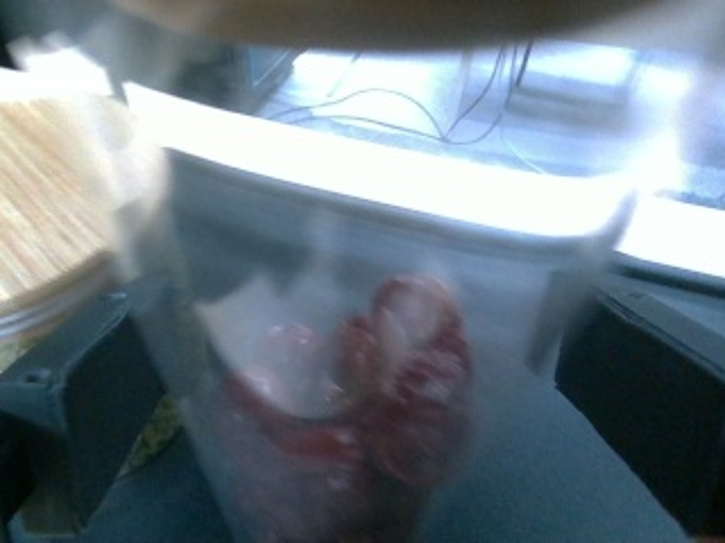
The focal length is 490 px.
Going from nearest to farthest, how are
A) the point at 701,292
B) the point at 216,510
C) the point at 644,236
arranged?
the point at 216,510 < the point at 701,292 < the point at 644,236

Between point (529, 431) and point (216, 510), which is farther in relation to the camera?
point (529, 431)

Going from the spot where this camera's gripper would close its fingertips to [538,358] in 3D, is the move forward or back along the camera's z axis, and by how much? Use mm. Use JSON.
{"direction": "forward", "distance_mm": 70}

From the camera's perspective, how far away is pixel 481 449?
0.158m

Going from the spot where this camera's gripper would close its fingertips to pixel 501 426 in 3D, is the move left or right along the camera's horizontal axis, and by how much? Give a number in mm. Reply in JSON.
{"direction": "right", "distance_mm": 46}

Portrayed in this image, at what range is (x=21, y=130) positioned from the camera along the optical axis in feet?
0.354

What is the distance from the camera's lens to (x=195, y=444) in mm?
149

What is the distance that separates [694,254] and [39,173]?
26.6cm

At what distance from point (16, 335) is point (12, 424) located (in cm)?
3.8

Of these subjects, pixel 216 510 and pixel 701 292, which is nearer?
pixel 216 510

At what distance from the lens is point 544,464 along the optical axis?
0.156 metres

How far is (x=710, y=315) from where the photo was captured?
0.204 meters

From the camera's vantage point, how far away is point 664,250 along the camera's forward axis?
24.3cm

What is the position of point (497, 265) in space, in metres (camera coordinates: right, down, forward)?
(0.056, -0.002, 0.213)

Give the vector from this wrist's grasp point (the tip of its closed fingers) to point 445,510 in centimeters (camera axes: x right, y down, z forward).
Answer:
(2.4, 6.3, 3.1)

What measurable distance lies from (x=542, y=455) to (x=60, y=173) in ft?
0.508

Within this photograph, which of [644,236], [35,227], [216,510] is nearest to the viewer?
[35,227]

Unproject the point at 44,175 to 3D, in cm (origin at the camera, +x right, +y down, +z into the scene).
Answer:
(-6.7, -2.0, 9.8)

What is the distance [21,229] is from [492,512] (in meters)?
0.140

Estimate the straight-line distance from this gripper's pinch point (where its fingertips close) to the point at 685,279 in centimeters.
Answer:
16.5

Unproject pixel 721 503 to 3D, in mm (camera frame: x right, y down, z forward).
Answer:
(49, 32, 72)

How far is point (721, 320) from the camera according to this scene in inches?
8.00

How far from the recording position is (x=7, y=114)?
111mm

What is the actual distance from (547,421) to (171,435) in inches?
4.76

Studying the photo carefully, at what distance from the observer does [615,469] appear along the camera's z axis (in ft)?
0.516

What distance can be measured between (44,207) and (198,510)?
94 millimetres

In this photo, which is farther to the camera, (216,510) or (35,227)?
(216,510)
